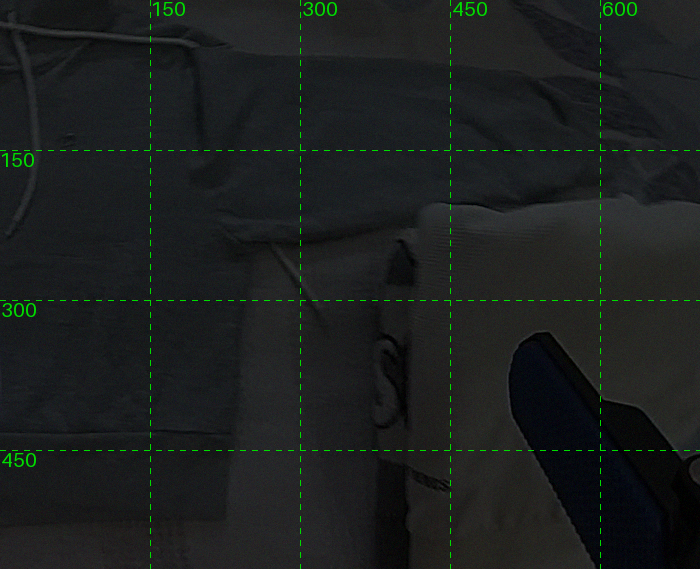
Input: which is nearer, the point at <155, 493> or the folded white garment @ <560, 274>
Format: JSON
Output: {"answer": "folded white garment @ <560, 274>"}
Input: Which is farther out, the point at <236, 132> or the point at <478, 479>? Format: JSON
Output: {"answer": "point at <236, 132>"}
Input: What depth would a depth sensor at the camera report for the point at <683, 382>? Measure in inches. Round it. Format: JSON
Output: {"answer_in": 24}
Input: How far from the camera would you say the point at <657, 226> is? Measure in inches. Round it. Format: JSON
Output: {"answer_in": 22}
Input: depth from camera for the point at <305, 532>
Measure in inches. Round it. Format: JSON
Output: {"answer_in": 26}
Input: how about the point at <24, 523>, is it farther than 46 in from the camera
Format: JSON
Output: {"answer": false}
